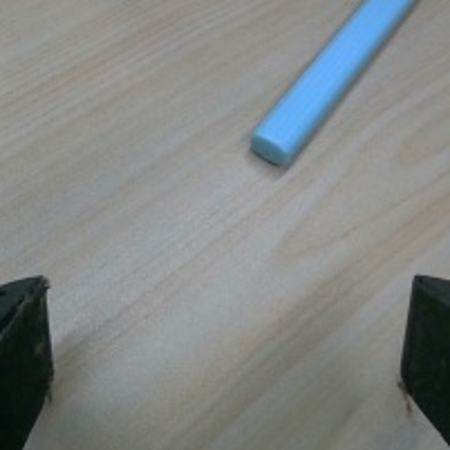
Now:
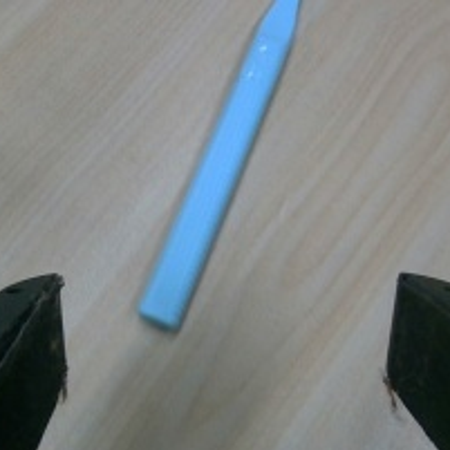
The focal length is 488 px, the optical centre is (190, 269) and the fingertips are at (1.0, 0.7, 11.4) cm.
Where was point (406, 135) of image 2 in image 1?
out of view
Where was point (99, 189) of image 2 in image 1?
[231, 41]
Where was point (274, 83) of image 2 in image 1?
[412, 2]
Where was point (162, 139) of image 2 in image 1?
[298, 20]
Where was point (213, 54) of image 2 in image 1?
out of view
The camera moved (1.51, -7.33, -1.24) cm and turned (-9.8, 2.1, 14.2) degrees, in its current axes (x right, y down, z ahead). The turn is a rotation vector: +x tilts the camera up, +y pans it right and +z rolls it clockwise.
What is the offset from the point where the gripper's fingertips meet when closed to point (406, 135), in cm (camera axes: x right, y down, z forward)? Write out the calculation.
Same point in image 1: out of view, so can't triangulate
Depth by eye ≈ 16.1 cm
Right of the camera = (x − centre x) × depth ÷ focal length = (406 − 190) × 16.1 ÷ 488 = 7.1 cm
Down from the camera = (y − centre y) × depth ÷ focal length = (135 − 269) × 16.1 ÷ 488 = -4.4 cm
From the fingertips = (right, down, depth) − fingertips = (7.1, -4.4, 16.1) − (1.0, 0.7, 11.4) = (6.1, -5.1, 4.7) cm
Between the fingers? no
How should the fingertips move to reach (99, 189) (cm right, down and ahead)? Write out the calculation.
Same point in image 1: (231, 41)
Lens distortion: small
Without the rotation = (231, 41) rotated by (9.8, -2.1, -14.2) degrees = (142, -71)
Disparity in y = -71 − 189 = -260 px
Pixels from centre = -71 − 269 = -340 px
Depth = (focal length × move down − pixels from centre × move ahead) ÷ disparity = (488 × (-7.33) − (-340) × (-1.24)) ÷ (-260) = (-3577.04 − 421.6) ÷ (-260) = -3998.64 ÷ (-260) = 15.4 cm
Right of the camera = (x − centre x) × depth ÷ focal length = (99 − 190) × 15.4 ÷ 488 = -2.9 cm
Down from the camera = (y − centre y) × depth ÷ focal length = (189 − 269) × 15.4 ÷ 488 = -2.5 cm
From the fingertips = (right, down, depth) − fingertips = (-2.9, -2.5, 15.4) − (1.0, 0.7, 11.4) = (-3.9, -3.2, 4.0) cm
Between the fingers? no
